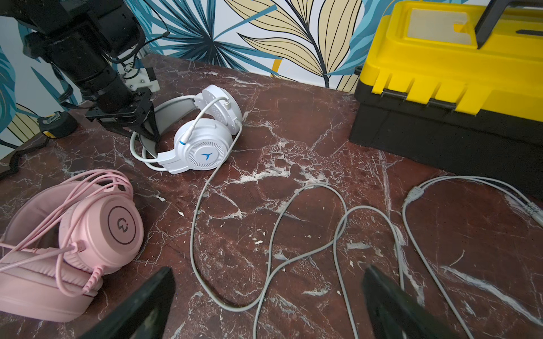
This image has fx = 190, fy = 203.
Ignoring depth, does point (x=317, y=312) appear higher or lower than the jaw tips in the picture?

lower

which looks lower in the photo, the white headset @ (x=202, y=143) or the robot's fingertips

the robot's fingertips

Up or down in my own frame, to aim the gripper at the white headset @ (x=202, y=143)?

down

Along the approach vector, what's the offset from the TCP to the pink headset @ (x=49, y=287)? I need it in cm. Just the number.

6.7

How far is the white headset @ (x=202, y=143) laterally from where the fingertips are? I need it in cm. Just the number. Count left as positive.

10.2

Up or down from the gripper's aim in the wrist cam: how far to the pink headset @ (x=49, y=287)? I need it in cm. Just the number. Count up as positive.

-11.2

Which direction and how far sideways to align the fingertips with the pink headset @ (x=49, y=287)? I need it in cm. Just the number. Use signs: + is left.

22.8

